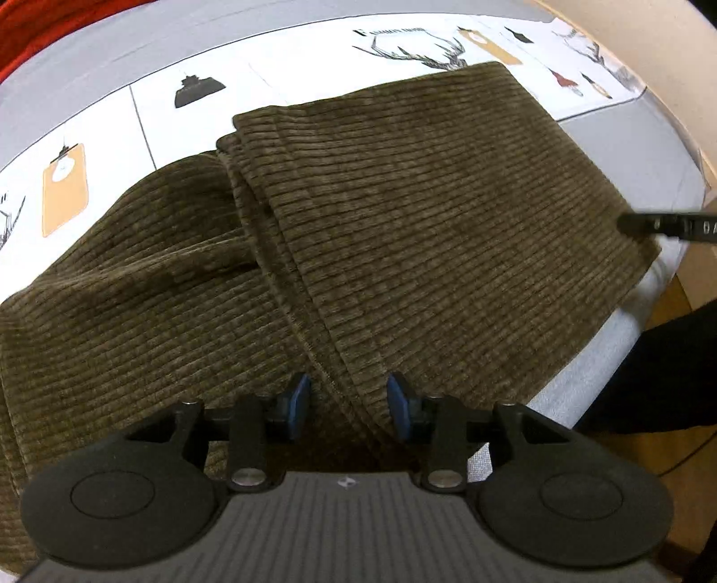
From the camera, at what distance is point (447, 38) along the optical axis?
376 millimetres

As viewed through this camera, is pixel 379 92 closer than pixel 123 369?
No

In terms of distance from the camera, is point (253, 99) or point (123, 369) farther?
point (253, 99)

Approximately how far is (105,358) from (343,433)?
148 mm

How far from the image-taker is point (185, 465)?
0.059 m

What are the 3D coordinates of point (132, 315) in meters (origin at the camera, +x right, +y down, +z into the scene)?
(-0.132, 0.009, 0.172)

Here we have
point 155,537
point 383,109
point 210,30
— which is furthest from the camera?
point 210,30

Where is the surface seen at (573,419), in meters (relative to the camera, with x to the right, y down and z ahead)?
(0.155, 0.083, 0.185)

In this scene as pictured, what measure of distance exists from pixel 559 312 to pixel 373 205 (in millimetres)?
137

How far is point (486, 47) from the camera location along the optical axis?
0.385m

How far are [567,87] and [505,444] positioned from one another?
1.919 ft

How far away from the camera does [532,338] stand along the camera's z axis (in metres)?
0.178

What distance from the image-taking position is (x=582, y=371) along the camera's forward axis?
0.199m

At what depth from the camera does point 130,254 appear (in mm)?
178

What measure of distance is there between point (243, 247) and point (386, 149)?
110 millimetres

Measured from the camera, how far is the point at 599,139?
0.328 meters

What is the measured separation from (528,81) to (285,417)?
51.4 centimetres

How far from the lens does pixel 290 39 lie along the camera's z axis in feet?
1.070

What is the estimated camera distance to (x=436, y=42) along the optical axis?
36.3 centimetres

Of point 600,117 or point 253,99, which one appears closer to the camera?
point 253,99

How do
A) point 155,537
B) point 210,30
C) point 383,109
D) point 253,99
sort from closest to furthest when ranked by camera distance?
point 155,537, point 383,109, point 253,99, point 210,30

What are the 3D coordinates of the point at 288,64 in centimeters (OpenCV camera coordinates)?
(-6.9, -26.0, 29.9)
